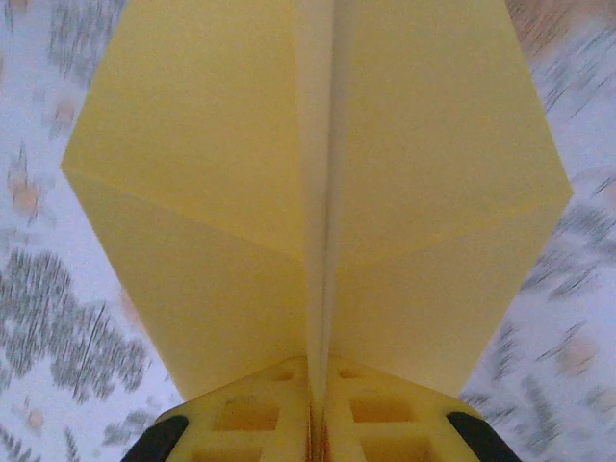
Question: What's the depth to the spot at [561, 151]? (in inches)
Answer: The spot at [561, 151] sits about 5.2 inches away.

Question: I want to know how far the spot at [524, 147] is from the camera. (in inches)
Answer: It's roughly 3.1 inches from the lens.

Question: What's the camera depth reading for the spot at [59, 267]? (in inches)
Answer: Somewhere near 6.5 inches.

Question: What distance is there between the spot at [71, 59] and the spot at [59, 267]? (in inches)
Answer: approx 3.5 inches

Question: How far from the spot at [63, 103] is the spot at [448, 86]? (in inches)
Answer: Around 6.3 inches, point to point.

